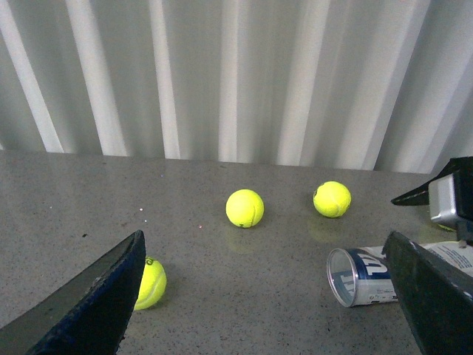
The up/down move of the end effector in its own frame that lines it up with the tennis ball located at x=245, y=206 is 21.8cm down.
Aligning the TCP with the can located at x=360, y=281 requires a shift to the right.
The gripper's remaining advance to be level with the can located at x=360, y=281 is 17.2cm.
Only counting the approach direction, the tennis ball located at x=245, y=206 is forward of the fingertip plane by 33.6cm.
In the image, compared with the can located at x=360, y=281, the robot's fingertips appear higher.
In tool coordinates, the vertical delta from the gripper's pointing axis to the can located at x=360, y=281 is 21.5cm down.
